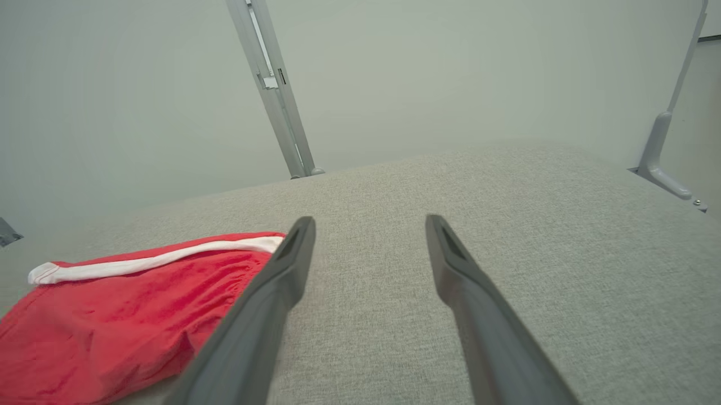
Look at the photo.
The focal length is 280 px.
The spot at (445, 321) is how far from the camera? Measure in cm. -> 19.6cm
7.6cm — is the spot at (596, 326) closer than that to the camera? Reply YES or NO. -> NO
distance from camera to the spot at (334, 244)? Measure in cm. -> 28.0cm
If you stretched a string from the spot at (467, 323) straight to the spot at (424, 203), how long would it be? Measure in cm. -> 25.0cm
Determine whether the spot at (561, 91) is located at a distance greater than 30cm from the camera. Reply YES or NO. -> YES
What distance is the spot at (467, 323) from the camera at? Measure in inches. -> 2.8in
